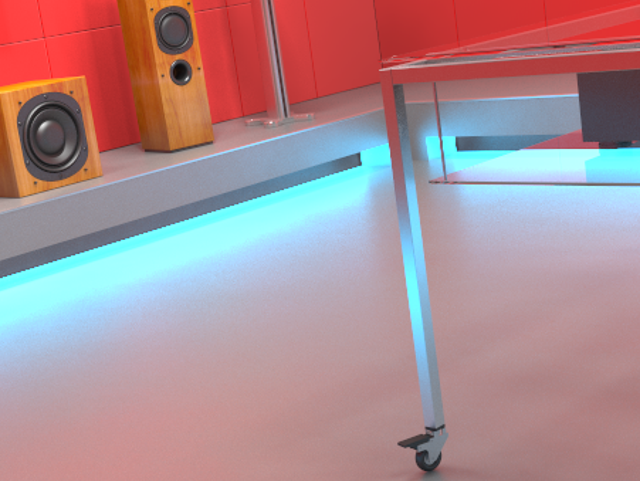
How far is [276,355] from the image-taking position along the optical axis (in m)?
2.90

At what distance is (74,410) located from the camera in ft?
8.86

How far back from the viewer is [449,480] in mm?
2073

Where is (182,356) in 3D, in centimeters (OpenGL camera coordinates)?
(-33, -28, -299)

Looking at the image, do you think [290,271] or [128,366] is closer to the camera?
[128,366]

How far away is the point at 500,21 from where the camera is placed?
592cm

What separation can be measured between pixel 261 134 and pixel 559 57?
332cm

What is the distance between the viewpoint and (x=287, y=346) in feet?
9.70

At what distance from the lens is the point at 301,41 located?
605 cm

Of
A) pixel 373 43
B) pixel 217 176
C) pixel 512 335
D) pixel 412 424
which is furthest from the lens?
pixel 373 43

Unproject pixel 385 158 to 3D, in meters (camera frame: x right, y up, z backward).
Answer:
(0.28, 0.35, -5.40)

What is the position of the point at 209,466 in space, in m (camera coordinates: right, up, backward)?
(-0.20, -0.41, -2.28)

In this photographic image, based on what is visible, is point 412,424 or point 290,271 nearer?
point 412,424

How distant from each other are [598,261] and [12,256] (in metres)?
1.86

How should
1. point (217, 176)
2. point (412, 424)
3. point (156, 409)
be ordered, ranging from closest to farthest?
point (412, 424) → point (156, 409) → point (217, 176)

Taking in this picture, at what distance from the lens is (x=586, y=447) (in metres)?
2.13

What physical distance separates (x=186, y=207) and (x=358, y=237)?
998mm

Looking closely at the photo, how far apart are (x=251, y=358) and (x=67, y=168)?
172 cm

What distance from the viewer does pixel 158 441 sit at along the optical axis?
2.44m

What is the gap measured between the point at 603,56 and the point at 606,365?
37.9 inches

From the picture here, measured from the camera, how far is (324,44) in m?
6.16

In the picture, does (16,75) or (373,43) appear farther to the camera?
(373,43)

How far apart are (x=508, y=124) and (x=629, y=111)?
3.00 m
